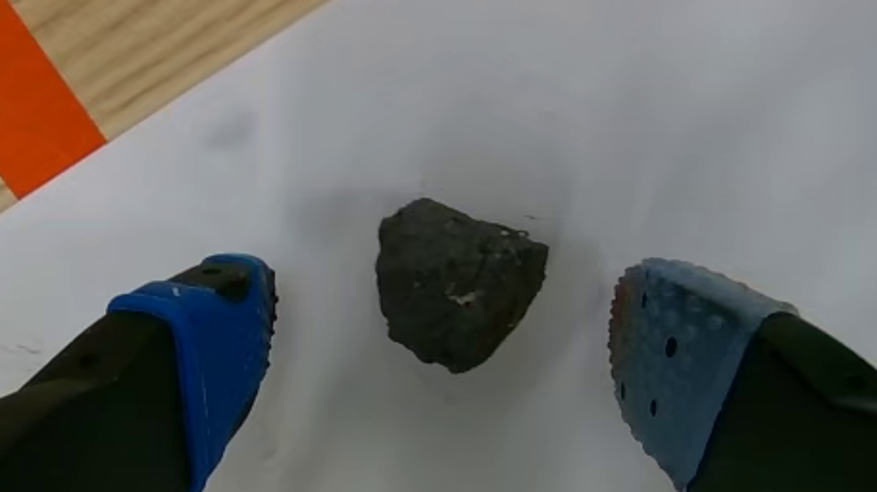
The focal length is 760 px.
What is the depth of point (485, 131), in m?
0.115
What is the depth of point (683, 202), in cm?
11.7
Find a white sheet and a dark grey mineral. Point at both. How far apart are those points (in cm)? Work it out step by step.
White sheet: at (662, 52), depth ~ 10.8 cm
Dark grey mineral: at (460, 275), depth ~ 10.7 cm
Gap across the image ~ 4.3 cm
Depth gap = 10.8 - 10.7 = 0.1 cm
Total distance = sqrt(gap across the image**2 + depth gap**2) = sqrt(4.3**2 + 0.1**2) = 4.3 cm
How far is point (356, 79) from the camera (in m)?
0.113
